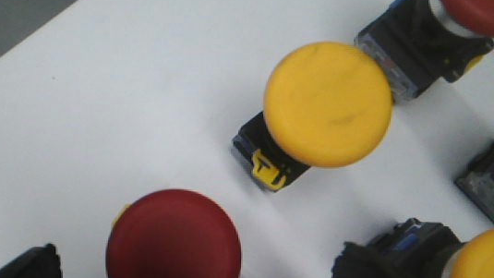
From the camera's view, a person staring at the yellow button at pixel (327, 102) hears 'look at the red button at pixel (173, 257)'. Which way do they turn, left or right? Left
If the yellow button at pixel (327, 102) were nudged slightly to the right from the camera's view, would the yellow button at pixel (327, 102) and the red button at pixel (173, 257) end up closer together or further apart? Further apart
